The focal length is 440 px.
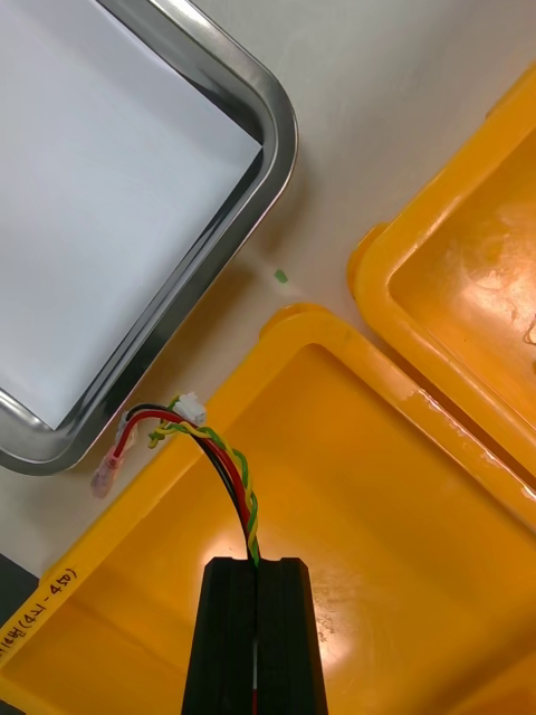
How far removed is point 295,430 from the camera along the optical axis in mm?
281

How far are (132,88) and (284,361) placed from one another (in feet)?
0.531

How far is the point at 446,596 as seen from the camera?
1.037 feet

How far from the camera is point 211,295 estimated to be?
0.259m

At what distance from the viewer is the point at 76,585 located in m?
0.239

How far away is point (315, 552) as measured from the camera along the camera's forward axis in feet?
1.010

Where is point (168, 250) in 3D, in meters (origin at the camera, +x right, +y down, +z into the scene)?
(-0.051, -0.060, 0.248)

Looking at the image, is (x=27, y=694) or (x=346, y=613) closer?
(x=27, y=694)

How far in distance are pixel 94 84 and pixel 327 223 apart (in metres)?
0.142

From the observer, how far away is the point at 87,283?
25.5cm

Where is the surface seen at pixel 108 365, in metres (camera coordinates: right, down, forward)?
(-0.090, 0.005, 0.264)

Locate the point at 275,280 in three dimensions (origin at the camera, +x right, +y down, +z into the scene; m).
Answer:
(0.010, -0.044, 0.256)

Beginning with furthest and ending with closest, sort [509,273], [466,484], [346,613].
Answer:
[346,613] → [466,484] → [509,273]

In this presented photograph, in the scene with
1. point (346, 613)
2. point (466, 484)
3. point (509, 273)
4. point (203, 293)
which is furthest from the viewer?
point (346, 613)

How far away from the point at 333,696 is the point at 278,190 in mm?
381

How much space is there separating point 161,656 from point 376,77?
1.364 ft

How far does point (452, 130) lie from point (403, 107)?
2.9 cm

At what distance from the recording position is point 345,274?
0.830 feet

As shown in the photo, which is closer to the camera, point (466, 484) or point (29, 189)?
point (29, 189)

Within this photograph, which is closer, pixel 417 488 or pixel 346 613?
pixel 417 488

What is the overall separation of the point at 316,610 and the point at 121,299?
261 millimetres

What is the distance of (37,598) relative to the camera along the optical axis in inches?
9.51

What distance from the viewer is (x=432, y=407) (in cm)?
20.4
